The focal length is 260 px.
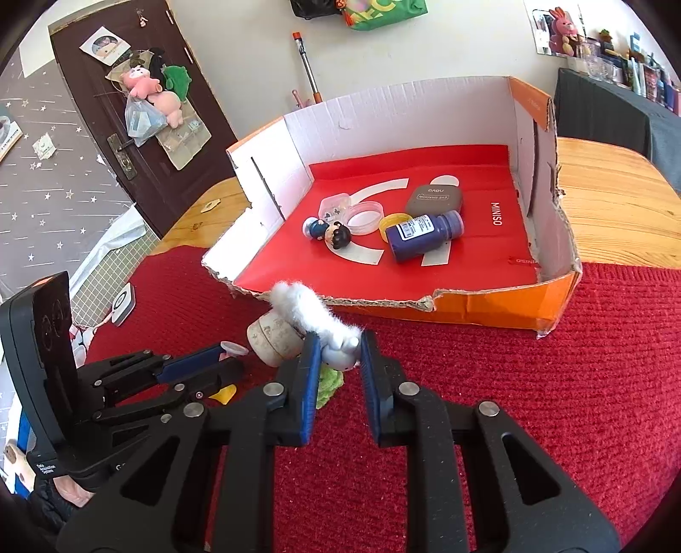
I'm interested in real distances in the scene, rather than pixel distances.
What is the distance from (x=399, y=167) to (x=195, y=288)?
292 mm

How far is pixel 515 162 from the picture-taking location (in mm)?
221

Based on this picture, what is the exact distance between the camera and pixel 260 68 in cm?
106.3

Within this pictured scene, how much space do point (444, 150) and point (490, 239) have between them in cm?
13.3

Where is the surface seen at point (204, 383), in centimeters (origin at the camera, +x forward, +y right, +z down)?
(13.8, -8.3, 6.9)

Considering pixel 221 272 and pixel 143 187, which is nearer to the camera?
pixel 221 272

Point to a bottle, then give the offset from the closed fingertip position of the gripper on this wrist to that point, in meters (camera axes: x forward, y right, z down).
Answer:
[423, 236], offset (0.051, 0.060, -0.062)

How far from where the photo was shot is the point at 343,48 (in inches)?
34.28

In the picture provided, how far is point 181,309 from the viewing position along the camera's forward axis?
277 mm

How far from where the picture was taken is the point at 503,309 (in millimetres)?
105

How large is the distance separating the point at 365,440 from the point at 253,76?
1609mm

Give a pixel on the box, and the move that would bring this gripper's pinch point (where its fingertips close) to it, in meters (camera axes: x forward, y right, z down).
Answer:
(489, 304), offset (-0.025, 0.067, -0.022)

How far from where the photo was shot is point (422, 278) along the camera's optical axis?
0.589 ft

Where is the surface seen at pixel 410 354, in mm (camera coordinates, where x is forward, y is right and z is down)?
(150, 44, 50)

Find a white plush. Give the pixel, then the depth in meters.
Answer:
(317,320), 0.123 meters

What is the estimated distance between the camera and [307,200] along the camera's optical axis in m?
0.326

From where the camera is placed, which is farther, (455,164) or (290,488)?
(455,164)

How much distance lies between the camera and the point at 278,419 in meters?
0.066

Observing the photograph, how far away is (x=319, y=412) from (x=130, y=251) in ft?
4.041

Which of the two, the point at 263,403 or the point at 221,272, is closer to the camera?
the point at 263,403
